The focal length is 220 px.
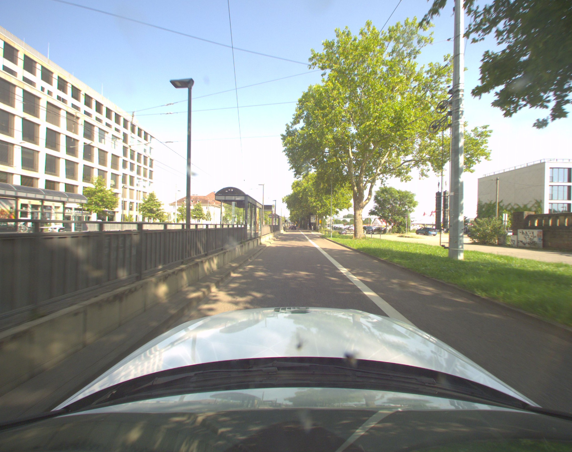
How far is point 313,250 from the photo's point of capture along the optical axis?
12.4 meters

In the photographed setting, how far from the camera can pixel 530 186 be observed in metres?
42.8

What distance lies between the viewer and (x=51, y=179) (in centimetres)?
3235

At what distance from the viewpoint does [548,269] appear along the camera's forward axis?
631 centimetres

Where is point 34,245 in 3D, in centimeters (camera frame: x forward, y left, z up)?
(1131, 1293, -99)

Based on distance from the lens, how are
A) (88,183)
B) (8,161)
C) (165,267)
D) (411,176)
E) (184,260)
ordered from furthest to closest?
1. (88,183)
2. (8,161)
3. (411,176)
4. (184,260)
5. (165,267)

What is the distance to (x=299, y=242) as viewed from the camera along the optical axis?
18.3 m

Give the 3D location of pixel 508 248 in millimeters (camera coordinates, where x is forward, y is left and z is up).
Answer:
(12779, -13244, -1334)

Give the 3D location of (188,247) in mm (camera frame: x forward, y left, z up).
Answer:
(5313, 2372, -512)

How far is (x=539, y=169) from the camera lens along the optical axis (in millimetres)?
41211

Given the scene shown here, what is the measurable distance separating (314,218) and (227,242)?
55176 millimetres

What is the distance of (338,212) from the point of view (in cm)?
4871

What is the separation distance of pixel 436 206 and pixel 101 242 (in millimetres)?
20378

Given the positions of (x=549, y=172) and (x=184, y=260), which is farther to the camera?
(x=549, y=172)

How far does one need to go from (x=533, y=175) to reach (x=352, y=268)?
5937cm

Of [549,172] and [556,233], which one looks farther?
[549,172]

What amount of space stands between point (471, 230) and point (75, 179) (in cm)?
5356

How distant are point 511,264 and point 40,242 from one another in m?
20.7

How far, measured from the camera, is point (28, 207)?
570 inches

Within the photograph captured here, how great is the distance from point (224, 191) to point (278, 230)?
23641 mm

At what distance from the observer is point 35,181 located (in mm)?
30644

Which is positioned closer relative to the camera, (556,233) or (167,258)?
(167,258)

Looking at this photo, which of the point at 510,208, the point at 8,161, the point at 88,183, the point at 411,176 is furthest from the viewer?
the point at 510,208
